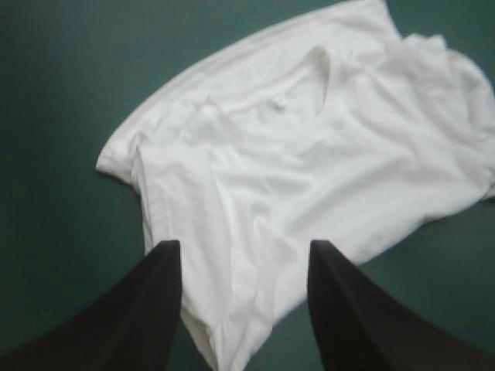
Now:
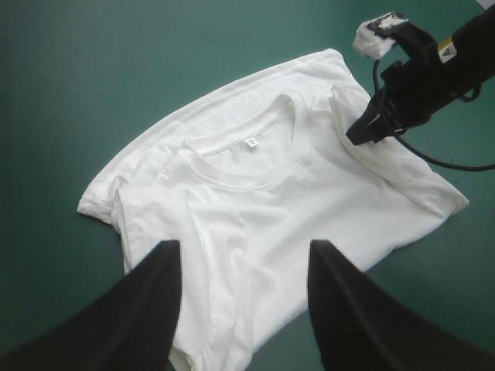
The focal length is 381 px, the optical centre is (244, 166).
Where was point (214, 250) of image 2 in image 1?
[237, 216]
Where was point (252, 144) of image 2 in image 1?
[281, 102]
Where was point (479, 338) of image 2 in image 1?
out of view
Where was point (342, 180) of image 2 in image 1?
[376, 147]
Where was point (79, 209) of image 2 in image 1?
[97, 167]
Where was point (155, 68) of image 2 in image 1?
[178, 12]
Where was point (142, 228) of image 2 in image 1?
[163, 190]
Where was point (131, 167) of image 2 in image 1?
[152, 123]
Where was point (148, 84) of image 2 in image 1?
[169, 31]
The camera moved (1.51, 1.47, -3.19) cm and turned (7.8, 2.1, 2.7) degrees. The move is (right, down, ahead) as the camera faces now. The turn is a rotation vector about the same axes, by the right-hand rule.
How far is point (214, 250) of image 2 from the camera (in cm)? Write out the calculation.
Match in image 1: (237, 216)
Lens distortion: small
Without the rotation = (237, 216) rotated by (-7.8, -2.1, -2.7) degrees = (226, 271)
Shift in y = 271 - 250 = 21 px
Pixels from centre = 271 - 166 = 105 px
Depth = (focal length * move down - pixels from centre * move ahead) / shift = (381 * 1.47 - 105 * (-3.19)) / 21 = (560.07 - (-334.95)) / 21 = 895.02 / 21 = 42.6 cm
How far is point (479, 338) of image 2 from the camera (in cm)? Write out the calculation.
Match in image 1: out of view, so can't triangulate
Depth: about 44.1 cm
